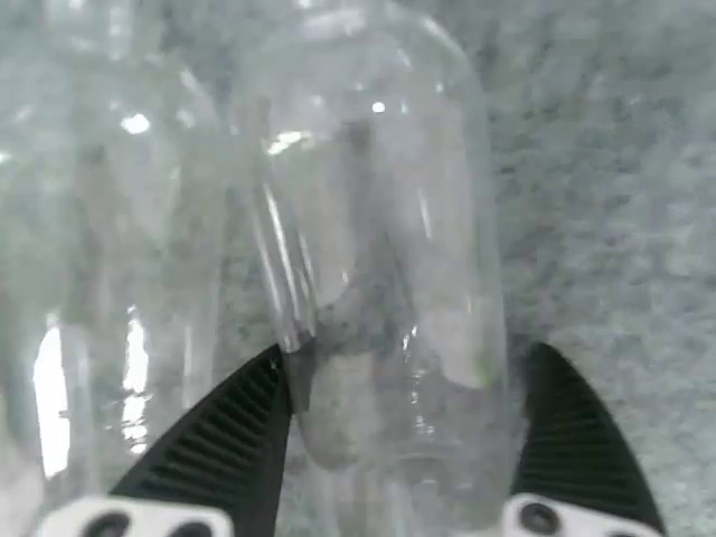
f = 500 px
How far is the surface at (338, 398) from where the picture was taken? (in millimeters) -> 116
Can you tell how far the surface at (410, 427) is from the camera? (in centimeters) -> 11.7
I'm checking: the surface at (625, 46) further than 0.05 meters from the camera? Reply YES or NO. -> YES
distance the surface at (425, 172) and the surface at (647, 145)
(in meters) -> 0.048
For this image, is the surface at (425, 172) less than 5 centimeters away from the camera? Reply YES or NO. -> NO
